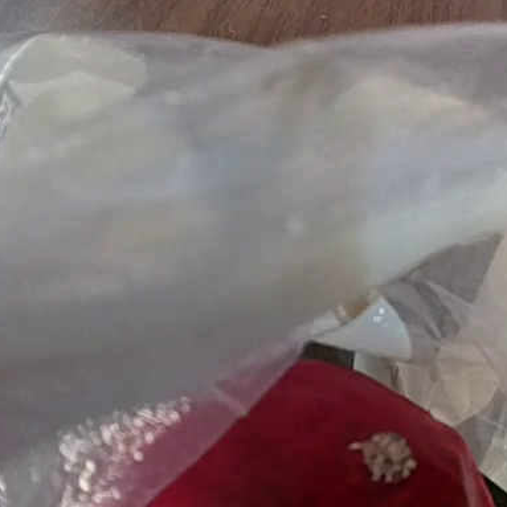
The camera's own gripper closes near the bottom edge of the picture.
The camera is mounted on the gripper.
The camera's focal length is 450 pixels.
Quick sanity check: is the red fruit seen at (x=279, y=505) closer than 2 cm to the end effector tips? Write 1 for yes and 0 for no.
0
